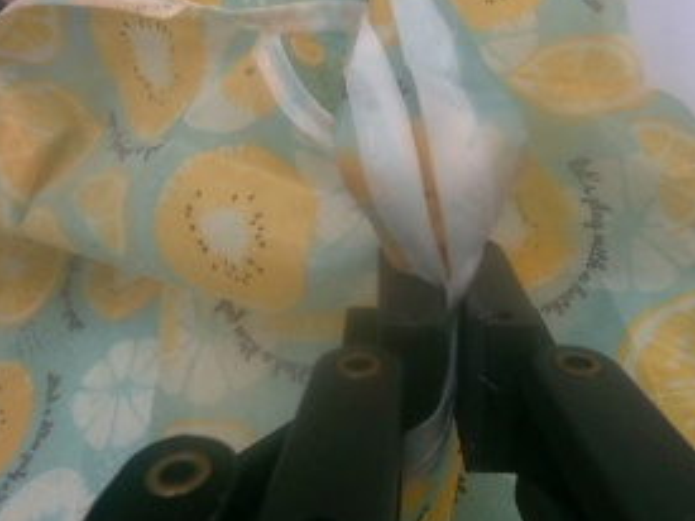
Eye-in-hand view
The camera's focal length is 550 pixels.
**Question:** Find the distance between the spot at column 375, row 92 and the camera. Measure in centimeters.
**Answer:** 9.0 centimeters.

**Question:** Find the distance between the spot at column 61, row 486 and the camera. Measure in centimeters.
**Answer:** 18.0 centimeters.

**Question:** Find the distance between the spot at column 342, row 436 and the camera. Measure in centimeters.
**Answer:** 6.1 centimeters.

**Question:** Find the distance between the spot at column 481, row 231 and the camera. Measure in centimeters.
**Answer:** 9.0 centimeters.

